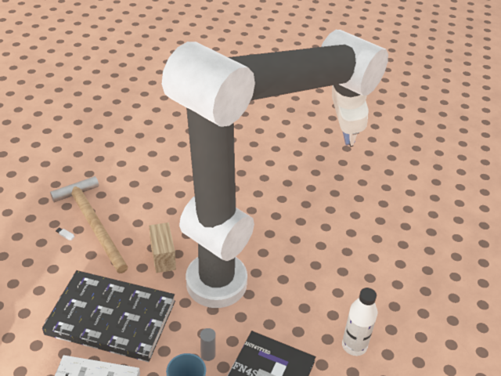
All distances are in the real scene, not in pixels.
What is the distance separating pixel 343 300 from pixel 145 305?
1.327 feet

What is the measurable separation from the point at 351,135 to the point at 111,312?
64.1 cm

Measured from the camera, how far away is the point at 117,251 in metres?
1.381

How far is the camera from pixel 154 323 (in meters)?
1.250

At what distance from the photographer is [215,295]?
4.229 feet

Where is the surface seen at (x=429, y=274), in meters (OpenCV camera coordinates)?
(0.387, 0.187, 1.396)

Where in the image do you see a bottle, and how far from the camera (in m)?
(360, 323), 1.170 m

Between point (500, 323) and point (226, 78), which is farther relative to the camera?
point (500, 323)

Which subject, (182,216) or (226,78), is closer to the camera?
(226,78)

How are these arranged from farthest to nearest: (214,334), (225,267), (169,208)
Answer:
(169,208), (225,267), (214,334)

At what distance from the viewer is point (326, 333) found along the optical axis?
1.276 m

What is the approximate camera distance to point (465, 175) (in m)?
1.637

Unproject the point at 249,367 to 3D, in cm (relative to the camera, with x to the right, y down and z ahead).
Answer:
(-0.2, 33.3, 119.6)

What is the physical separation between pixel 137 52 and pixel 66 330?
1.030 meters

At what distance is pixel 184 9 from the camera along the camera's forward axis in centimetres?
219.7

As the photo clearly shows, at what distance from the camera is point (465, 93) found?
1.900 metres

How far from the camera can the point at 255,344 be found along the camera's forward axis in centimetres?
123.3

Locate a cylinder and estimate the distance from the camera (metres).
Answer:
(207, 344), 1.182 metres

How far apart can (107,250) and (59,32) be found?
0.973 m
